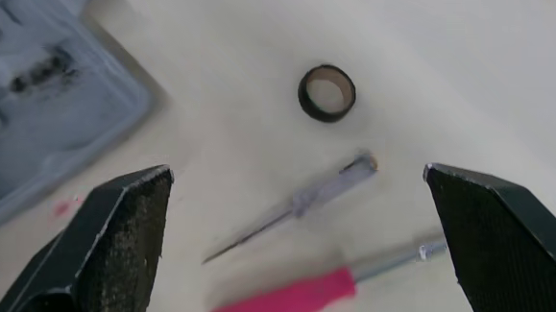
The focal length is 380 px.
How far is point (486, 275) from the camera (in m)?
0.074
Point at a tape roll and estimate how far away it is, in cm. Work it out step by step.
Location: (325, 110)
Edges: (305, 75), (347, 111)
Span in the image = √((347 - 305)² + (111 - 75)²) = 55 px
Physical span ≈ 3.9 cm
Distance from the camera = focal length × physical span / span in the image = 380 × 3.9 / 55 = 26.9 cm
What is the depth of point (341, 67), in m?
0.286
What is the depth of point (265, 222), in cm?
23.1
